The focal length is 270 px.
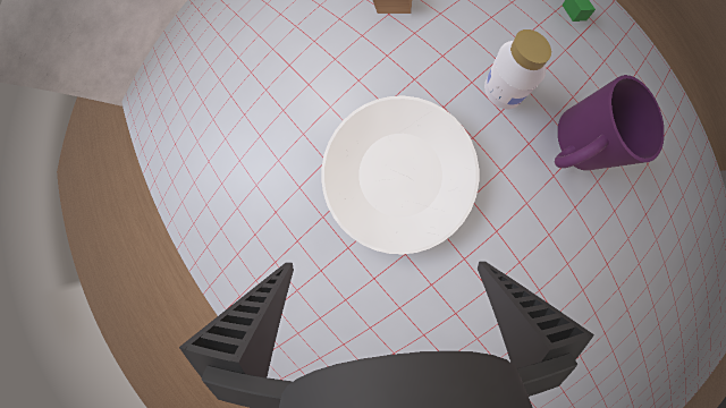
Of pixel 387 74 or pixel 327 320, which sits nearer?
pixel 387 74

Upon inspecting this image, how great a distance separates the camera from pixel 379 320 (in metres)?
0.27

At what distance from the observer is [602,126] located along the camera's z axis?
13.7cm

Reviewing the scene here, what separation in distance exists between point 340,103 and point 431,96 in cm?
9.7

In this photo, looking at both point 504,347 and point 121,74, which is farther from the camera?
point 121,74

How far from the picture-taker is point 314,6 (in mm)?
276

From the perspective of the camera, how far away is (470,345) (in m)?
0.25

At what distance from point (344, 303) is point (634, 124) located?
1.171ft

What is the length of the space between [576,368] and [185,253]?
0.58 m

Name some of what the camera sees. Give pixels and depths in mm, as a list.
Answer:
- bottle (517, 69): 160 mm
- block (579, 9): 173 mm
- plate (399, 175): 257 mm
- mug (602, 126): 137 mm

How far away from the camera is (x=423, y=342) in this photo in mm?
260

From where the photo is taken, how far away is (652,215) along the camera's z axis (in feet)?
0.60

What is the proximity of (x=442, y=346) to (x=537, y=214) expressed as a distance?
173 mm

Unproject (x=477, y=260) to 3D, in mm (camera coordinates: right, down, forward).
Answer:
(114, 56, 245)

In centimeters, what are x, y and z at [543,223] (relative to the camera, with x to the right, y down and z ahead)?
(18.4, 2.0, 22.6)

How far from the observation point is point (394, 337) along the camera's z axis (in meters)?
0.27

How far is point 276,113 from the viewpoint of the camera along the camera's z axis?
29.3 centimetres
